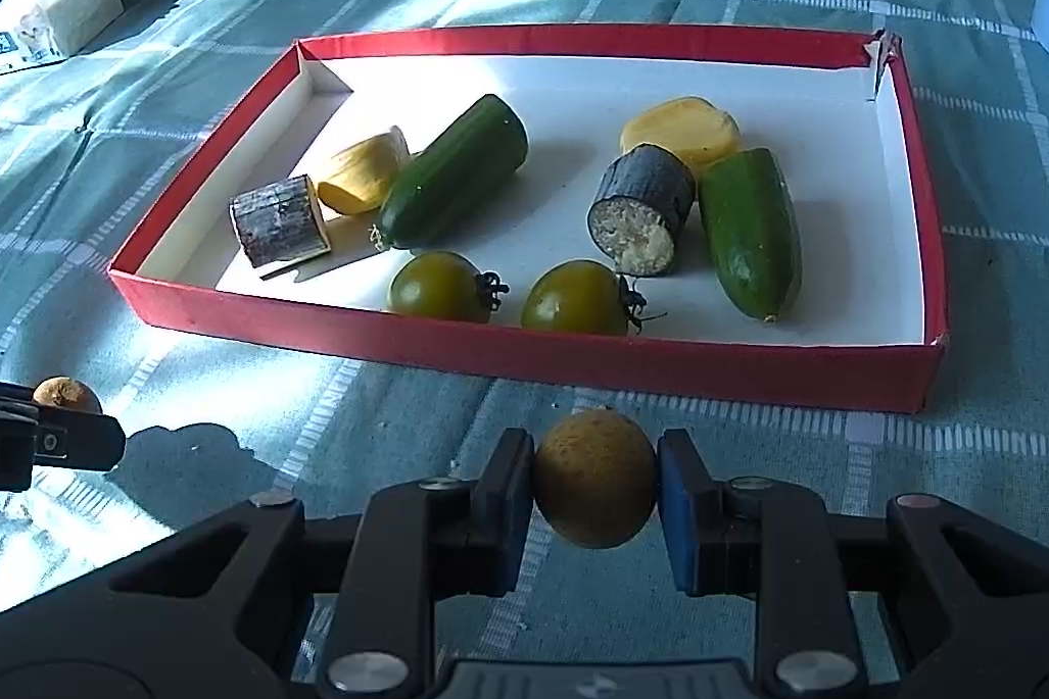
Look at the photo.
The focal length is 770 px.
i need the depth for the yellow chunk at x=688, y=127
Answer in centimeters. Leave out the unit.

30.7

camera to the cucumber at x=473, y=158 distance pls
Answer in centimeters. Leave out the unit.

30.3

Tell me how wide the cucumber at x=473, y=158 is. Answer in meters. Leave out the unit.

0.031

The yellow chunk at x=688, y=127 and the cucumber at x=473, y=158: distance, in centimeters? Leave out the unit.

8.8

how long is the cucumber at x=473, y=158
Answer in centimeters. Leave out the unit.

7.8

